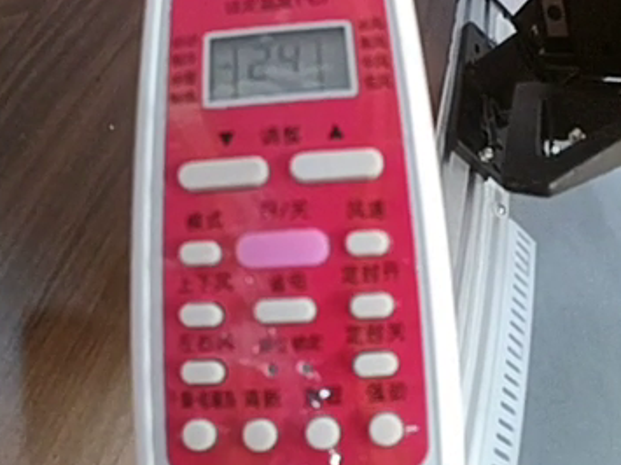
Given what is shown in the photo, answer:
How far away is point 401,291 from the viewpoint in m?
0.093

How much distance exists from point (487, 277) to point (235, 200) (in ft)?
1.152

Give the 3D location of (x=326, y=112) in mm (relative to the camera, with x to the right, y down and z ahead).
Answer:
(3, -21, 102)

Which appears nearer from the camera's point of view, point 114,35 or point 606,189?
point 114,35

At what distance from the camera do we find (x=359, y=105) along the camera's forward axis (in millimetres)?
102

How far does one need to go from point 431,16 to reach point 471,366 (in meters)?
0.343

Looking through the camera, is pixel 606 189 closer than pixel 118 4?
No

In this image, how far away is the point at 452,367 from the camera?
9.0 cm

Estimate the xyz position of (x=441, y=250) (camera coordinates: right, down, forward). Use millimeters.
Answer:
(22, 3, 96)

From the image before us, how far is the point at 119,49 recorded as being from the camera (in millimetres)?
302

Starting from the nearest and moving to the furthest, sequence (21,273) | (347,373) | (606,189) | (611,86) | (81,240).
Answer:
1. (347,373)
2. (611,86)
3. (21,273)
4. (81,240)
5. (606,189)

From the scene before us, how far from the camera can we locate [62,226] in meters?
0.245

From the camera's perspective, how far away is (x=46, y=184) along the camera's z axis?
248 mm

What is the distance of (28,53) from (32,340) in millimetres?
145

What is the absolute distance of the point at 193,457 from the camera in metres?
0.086

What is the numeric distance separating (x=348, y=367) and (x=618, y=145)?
0.110 meters

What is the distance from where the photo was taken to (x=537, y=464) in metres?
0.374

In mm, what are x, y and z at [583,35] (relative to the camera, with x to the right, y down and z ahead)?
(95, -68, 183)

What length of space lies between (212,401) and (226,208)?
0.032m

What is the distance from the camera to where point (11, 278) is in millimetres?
222

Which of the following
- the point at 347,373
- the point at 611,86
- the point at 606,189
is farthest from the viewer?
the point at 606,189

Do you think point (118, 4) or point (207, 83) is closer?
point (207, 83)
